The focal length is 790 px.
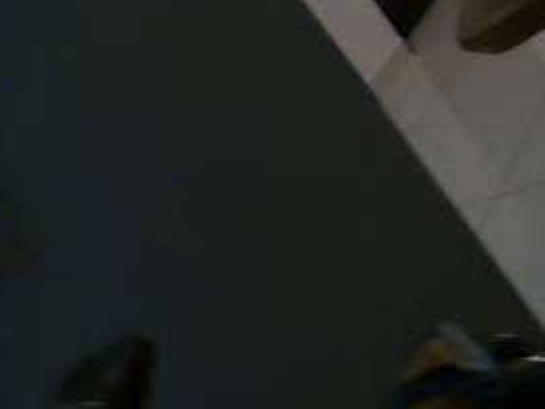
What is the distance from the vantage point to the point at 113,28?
0.959ft

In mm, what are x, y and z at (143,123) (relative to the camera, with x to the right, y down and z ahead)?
(-46, -29, 290)

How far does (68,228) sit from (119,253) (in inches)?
0.79

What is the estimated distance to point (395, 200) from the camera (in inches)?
14.63

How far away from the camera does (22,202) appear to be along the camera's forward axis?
254 millimetres

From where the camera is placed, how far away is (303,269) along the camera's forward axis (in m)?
0.323

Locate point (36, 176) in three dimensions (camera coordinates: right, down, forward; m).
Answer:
(-0.076, -0.009, 0.259)

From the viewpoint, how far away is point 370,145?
1.214 feet

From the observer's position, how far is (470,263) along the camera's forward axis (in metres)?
0.396

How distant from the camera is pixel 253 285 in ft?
1.003

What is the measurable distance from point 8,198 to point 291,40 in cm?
15.5

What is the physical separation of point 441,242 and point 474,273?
2.8 cm

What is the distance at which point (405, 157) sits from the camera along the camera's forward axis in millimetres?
385

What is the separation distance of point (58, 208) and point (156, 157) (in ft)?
0.150

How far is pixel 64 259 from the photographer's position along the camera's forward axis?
25.8cm

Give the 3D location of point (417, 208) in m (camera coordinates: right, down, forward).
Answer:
(0.070, 0.002, 0.381)
